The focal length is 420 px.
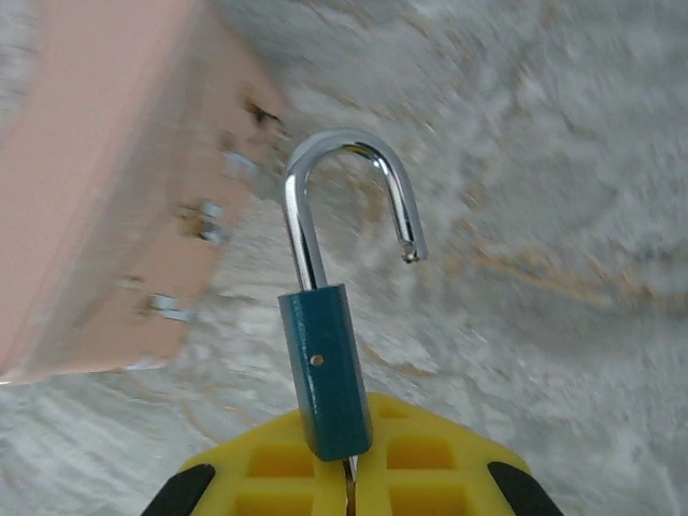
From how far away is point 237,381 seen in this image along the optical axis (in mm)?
215

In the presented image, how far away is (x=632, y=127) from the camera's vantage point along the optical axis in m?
0.18

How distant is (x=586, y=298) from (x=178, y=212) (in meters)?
0.18

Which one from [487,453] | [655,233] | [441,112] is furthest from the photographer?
[441,112]

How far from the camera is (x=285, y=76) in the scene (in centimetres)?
24.4

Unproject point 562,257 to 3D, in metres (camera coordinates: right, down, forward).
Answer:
(0.094, 0.000, 0.180)

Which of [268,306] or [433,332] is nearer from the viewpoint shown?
[433,332]

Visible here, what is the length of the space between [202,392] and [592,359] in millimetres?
185

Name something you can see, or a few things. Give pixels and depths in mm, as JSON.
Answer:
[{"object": "shackle", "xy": [299, 215], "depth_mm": 75}]

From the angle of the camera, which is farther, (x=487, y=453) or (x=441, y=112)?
(x=441, y=112)

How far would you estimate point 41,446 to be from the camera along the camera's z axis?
245 millimetres

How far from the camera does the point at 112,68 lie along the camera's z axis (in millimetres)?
162

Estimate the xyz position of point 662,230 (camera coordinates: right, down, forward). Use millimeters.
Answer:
(130, -11, 171)

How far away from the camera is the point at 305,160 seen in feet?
0.26

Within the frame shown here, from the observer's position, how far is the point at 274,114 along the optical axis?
232 millimetres

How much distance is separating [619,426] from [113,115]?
8.99 inches

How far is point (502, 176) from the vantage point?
195 millimetres

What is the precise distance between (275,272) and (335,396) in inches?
6.31
